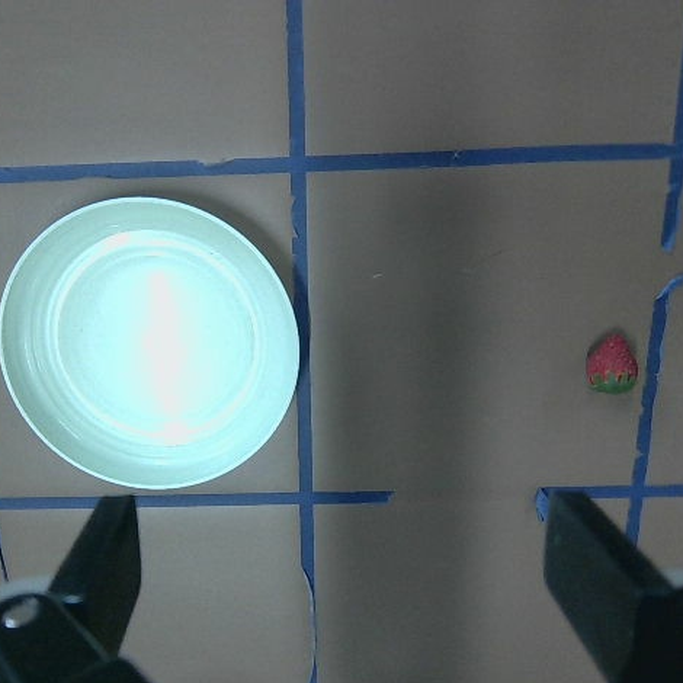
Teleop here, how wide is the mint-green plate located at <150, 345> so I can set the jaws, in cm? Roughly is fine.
I'd put it at 20 centimeters.

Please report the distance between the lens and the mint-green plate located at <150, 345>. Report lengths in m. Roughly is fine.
I'd estimate 0.46 meters.

